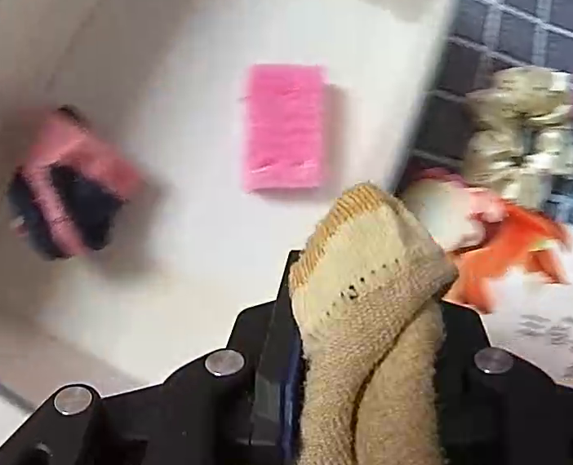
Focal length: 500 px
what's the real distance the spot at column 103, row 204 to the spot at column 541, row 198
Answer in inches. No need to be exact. 10 in
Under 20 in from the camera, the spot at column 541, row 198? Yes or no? Yes
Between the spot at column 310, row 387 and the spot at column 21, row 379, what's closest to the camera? The spot at column 310, row 387
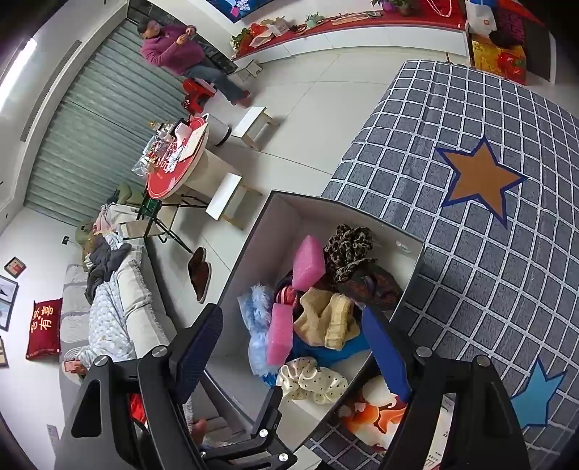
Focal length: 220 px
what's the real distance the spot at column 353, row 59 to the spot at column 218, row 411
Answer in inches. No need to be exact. 96 in
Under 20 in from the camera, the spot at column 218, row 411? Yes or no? No
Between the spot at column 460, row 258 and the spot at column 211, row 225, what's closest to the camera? The spot at column 460, row 258
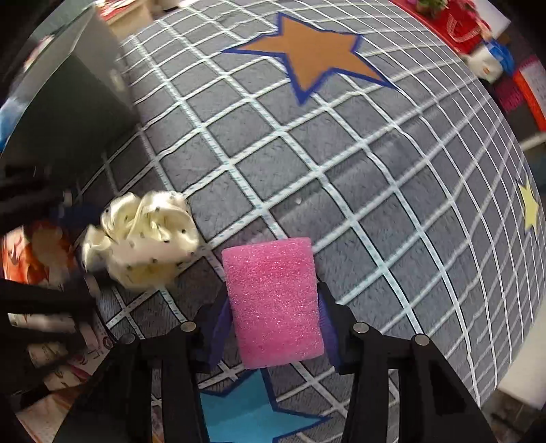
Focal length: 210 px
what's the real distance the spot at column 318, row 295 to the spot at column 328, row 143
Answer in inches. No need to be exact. 5 in
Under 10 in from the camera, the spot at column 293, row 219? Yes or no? Yes
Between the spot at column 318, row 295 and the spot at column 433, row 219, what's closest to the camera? The spot at column 318, row 295
